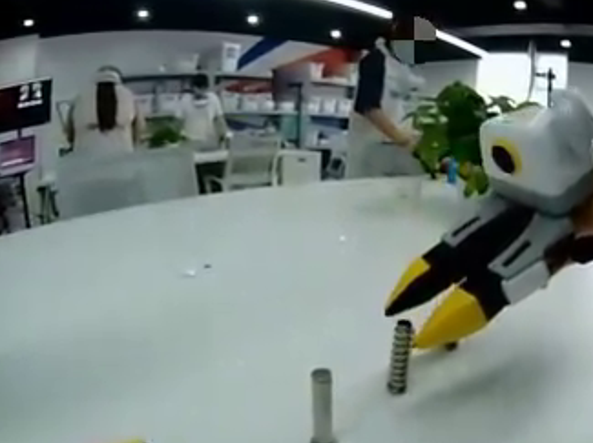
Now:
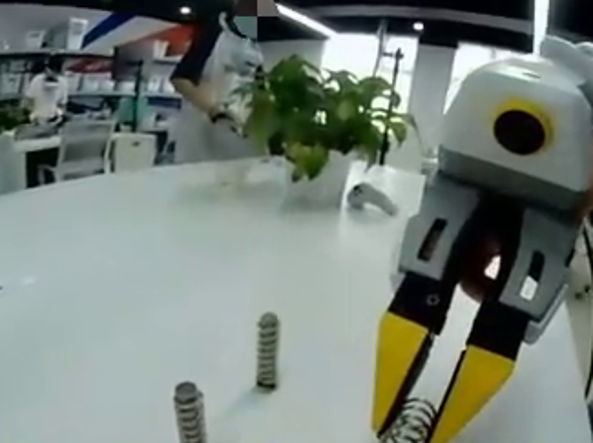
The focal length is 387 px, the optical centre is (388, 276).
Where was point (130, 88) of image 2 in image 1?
[290, 108]
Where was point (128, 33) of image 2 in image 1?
[282, 56]
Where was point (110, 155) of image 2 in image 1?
[277, 170]
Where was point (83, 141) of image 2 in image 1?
[250, 155]
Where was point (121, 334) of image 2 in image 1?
[328, 303]
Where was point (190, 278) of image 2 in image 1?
[382, 269]
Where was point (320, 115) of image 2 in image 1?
hidden
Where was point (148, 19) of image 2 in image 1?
[300, 43]
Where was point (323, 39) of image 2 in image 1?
[475, 58]
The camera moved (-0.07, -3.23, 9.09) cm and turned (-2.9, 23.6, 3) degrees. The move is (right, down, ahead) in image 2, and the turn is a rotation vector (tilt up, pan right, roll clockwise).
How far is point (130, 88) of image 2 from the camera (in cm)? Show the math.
Match in image 1: (290, 108)
Lens distortion: too large to triangulate
Estimated depth ≈ 318.1 cm
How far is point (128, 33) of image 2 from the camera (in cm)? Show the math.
Match in image 1: (282, 56)
Lens distortion: too large to triangulate
Estimated depth ≈ 335.5 cm
